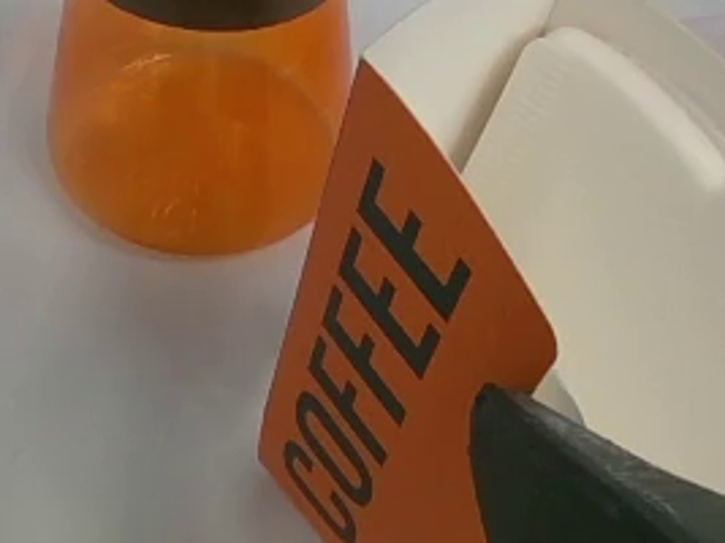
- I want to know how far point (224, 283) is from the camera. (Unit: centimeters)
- Looks like 29 cm.
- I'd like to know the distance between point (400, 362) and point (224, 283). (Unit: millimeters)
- Somewhere around 120 mm.
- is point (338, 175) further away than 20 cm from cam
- nope
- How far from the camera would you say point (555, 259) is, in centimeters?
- Around 18 cm.
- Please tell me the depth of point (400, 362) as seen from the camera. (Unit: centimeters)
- 18 cm, roughly.
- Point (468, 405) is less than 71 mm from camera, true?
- nope
